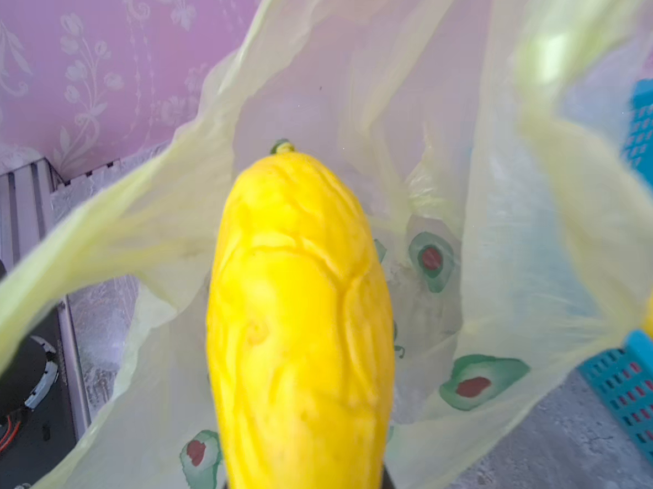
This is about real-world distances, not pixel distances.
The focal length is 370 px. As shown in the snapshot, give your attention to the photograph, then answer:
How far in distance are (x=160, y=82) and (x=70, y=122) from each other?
0.134m

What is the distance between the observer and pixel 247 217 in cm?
7.7

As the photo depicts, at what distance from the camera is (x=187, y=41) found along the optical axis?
1.664ft

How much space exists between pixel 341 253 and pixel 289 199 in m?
0.015

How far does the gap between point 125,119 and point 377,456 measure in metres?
0.596

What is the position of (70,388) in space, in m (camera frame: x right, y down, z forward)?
(-0.226, 0.119, 0.318)

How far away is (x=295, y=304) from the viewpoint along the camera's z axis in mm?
65

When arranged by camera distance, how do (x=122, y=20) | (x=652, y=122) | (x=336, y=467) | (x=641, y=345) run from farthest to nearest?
(x=122, y=20) > (x=652, y=122) > (x=641, y=345) > (x=336, y=467)

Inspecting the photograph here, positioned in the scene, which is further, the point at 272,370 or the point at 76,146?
the point at 76,146

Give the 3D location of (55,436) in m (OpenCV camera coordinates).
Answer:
(-0.217, 0.143, 0.288)

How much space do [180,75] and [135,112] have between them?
0.279 feet

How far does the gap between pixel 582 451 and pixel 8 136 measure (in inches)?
26.88

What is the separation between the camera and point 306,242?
72 mm

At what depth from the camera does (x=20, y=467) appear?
275mm

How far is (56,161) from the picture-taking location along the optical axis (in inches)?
20.11

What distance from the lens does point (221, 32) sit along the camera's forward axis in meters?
0.525

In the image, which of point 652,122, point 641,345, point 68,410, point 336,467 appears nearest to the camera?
point 336,467

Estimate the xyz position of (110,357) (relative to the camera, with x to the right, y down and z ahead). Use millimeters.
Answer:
(-199, 97, 333)

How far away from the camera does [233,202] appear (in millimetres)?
82

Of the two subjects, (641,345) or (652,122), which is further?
(652,122)

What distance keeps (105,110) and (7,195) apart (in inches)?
6.46

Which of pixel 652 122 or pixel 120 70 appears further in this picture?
pixel 120 70

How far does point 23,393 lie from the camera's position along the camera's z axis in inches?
11.46
